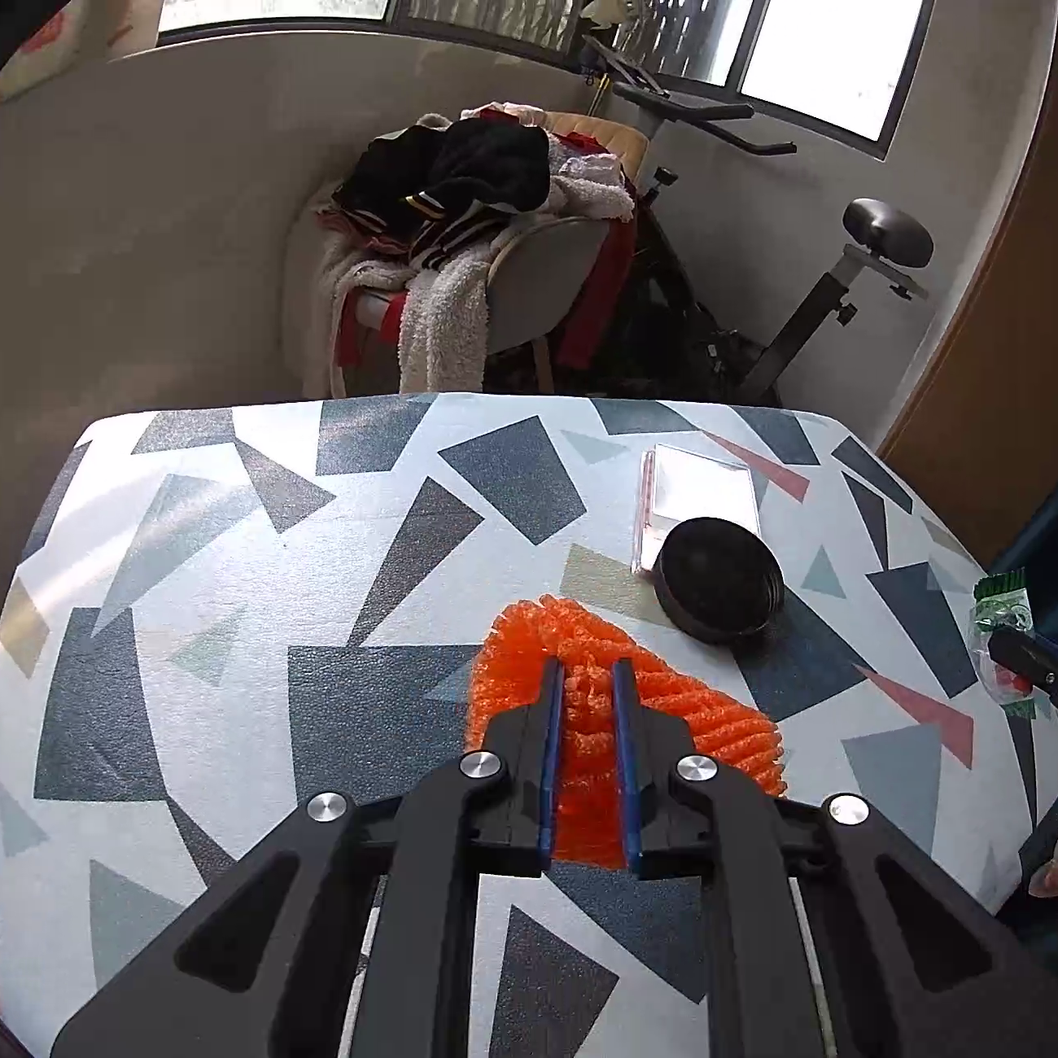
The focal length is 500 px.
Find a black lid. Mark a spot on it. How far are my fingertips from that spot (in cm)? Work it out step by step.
Where the fingertips would meet: at (584, 672), depth ≈ 13.1 cm
Black lid: at (717, 578), depth ≈ 33.4 cm
Forward = object depth − fingertip depth = 33.4 − 13.1 = 20.3 cm
Right of the fingertips ≈ 9.1 cm
Down from the fingertips ≈ -1.0 cm
Straight-line distance = √(forward² + right² + down²) = √(20.3² + 9.1² + (-1.0)²) = 22.3 cm
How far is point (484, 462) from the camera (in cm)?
39.4
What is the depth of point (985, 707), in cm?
31.9
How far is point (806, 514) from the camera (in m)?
0.446
